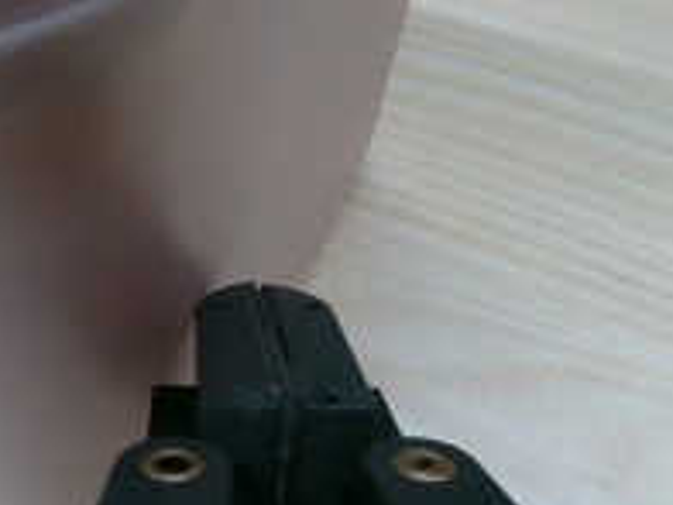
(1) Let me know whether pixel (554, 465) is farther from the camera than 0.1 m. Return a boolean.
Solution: true
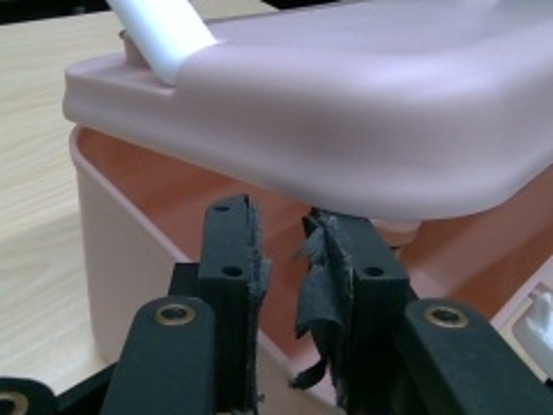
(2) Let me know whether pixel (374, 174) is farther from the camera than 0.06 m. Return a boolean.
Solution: true
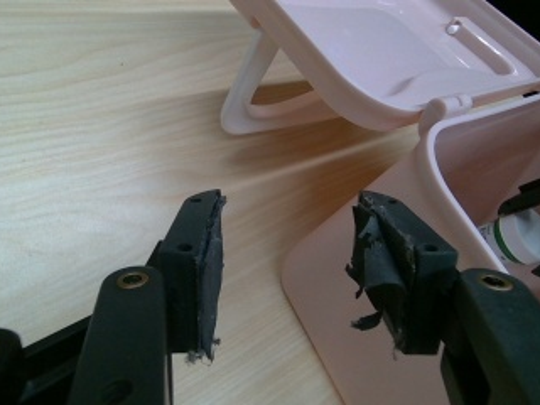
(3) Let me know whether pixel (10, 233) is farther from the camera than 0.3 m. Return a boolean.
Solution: false
